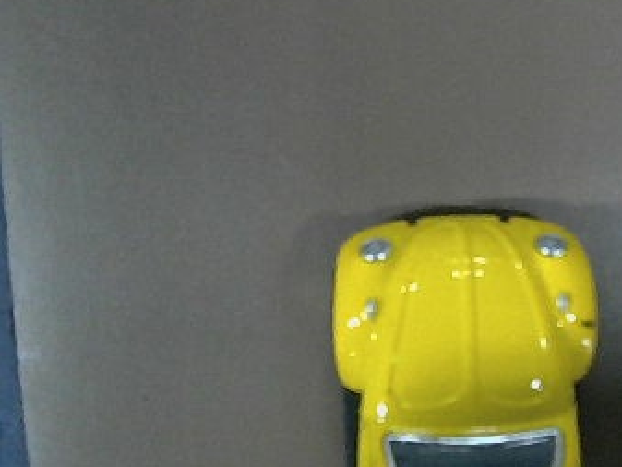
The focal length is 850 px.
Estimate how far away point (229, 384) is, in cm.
17.7
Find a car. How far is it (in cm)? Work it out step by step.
Pixel: (462, 307)
Endpoints: (357, 445), (578, 445)
Size in pixels = 578 − 357 = 221 px
Actual size ≈ 3.7 cm
Distance = focal length × actual size / size in pixels = 850 × 3.7 / 221 = 14.2 cm
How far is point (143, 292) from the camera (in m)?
0.17
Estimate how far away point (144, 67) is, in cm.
16.8
